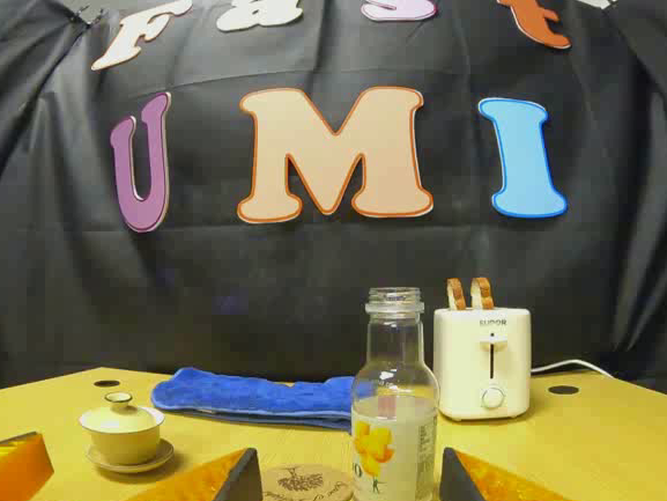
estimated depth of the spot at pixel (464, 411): 427 mm
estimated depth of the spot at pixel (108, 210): 772 mm
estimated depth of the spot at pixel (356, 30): 748 mm
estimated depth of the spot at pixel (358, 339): 676 mm
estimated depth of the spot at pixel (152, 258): 742 mm
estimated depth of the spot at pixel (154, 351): 737 mm
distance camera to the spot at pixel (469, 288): 651 mm
